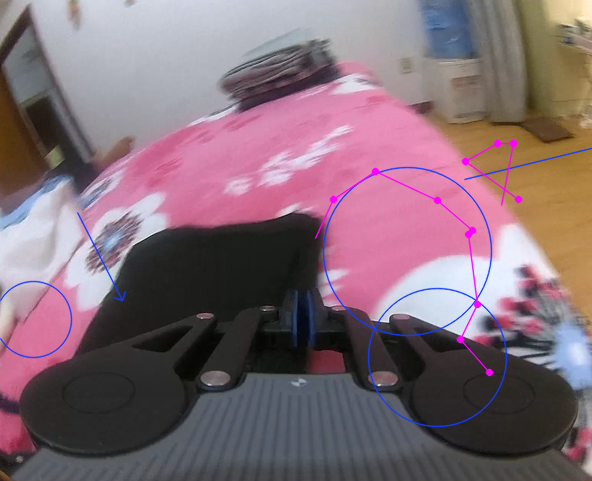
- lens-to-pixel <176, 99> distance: 5.0 ft
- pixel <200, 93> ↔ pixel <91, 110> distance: 3.3 ft
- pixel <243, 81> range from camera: 2.0 ft
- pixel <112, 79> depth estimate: 4.7 ft
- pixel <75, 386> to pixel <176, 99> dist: 6.1 ft
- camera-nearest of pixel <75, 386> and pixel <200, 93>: pixel <75, 386>
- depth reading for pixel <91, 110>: 5.3 ft
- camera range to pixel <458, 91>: 4.1 ft
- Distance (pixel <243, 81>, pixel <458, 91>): 4.3 ft
